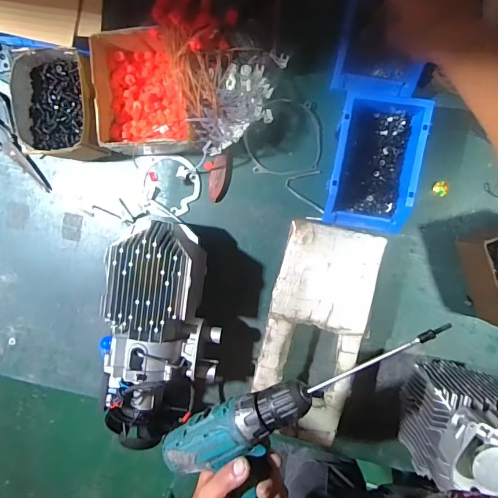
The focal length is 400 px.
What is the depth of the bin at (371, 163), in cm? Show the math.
Opposite edges: (392, 98), (366, 231)
True span ≈ 19.6 cm
Apparent span = √((392 - 366)² + (231 - 98)²) = 136 px
Distance from the camera = focal length · true span / apparent span = 400 · 19.6 / 136 = 57.6 cm
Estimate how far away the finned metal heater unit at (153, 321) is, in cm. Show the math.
Opposite edges: (149, 219), (149, 449)
True span ≈ 34.9 cm
Apparent span = 449 - 219 = 230 px
Distance from the camera = focal length · true span / apparent span = 400 · 34.9 / 230 = 60.7 cm
